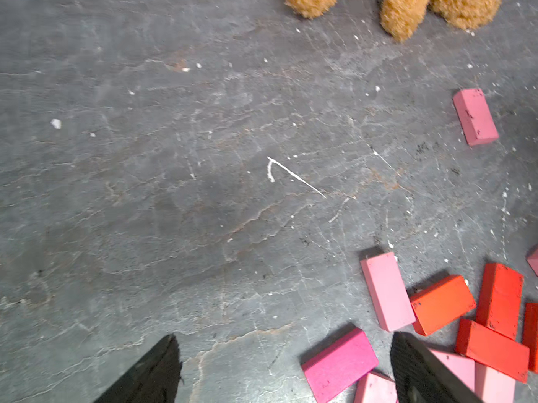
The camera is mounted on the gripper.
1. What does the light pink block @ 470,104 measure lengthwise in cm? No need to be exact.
It comes to about 6 centimetres.
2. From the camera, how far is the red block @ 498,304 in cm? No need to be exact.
Around 24 centimetres.
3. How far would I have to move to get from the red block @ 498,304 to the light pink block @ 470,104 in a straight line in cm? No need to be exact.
20 centimetres or so.
